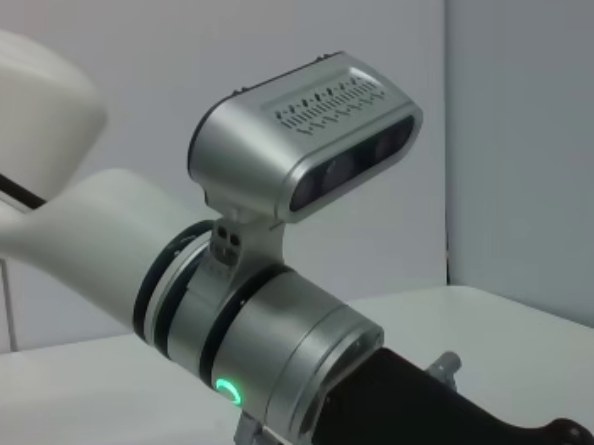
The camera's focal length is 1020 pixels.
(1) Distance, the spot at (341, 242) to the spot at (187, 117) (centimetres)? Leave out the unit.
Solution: 18.2
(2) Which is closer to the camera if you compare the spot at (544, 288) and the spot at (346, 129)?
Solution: spot at (346, 129)
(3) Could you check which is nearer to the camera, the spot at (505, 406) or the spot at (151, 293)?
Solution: spot at (151, 293)
